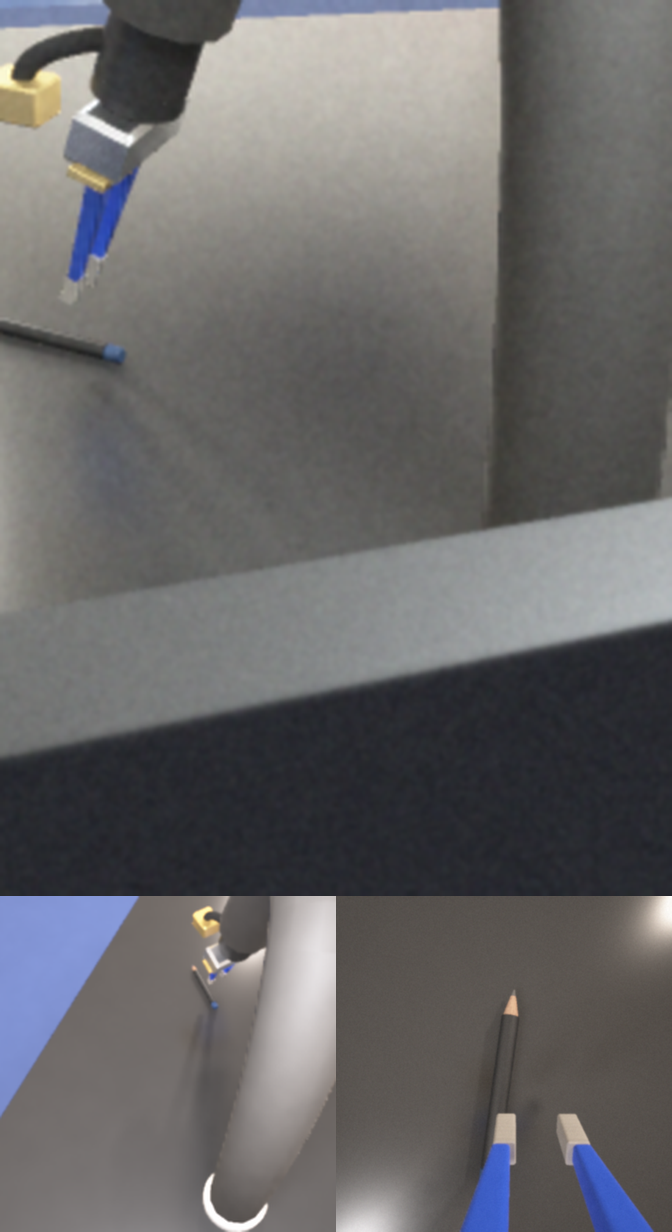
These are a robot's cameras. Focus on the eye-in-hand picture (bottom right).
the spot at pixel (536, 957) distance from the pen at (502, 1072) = 7 centimetres
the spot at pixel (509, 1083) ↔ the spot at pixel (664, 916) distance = 15 centimetres
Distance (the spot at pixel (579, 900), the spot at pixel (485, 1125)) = 15 centimetres
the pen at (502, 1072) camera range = 14 centimetres
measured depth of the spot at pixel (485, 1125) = 14 centimetres
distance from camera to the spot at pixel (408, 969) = 15 centimetres
